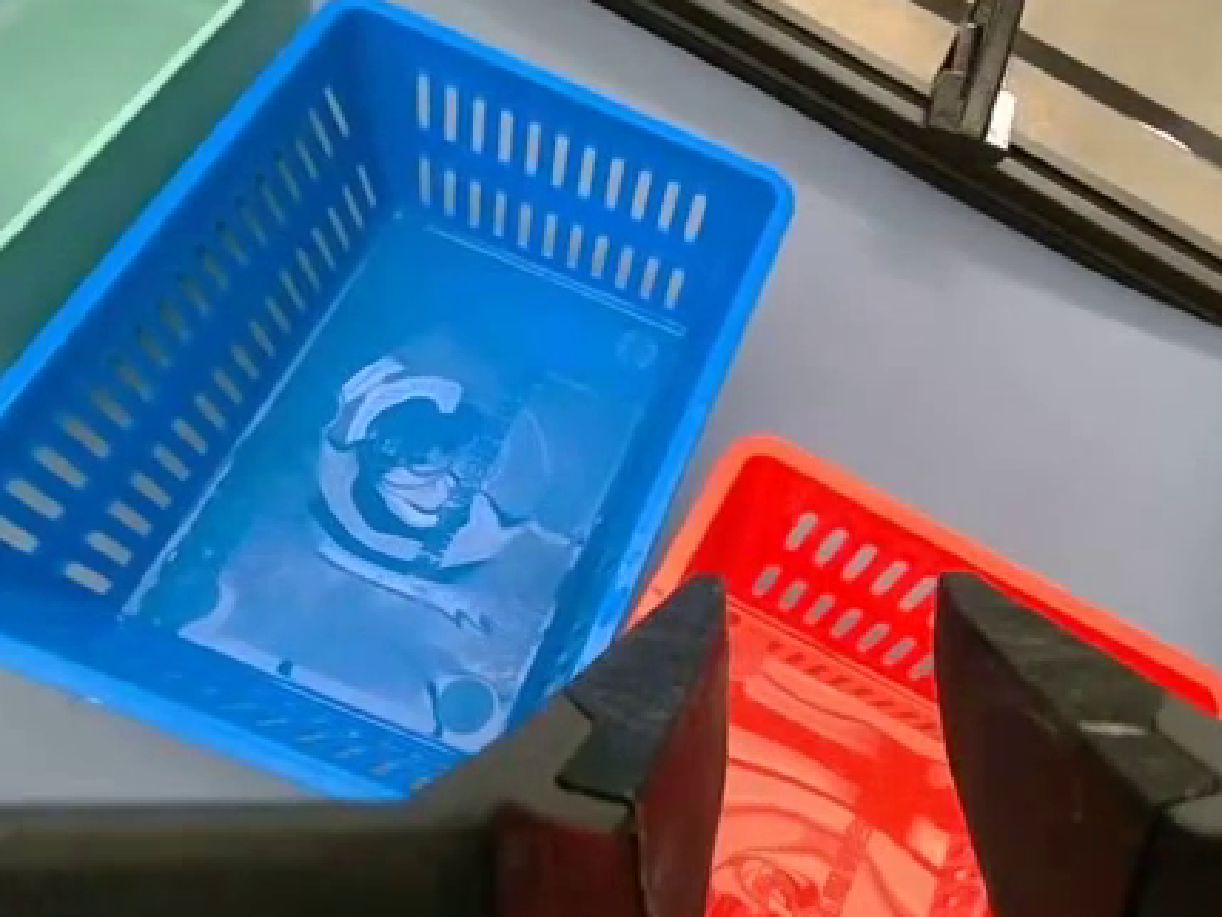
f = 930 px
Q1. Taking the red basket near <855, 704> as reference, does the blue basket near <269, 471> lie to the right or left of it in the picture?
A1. Left

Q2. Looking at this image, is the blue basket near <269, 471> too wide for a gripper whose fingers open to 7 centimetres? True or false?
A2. True

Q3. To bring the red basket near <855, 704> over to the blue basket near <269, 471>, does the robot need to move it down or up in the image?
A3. Up

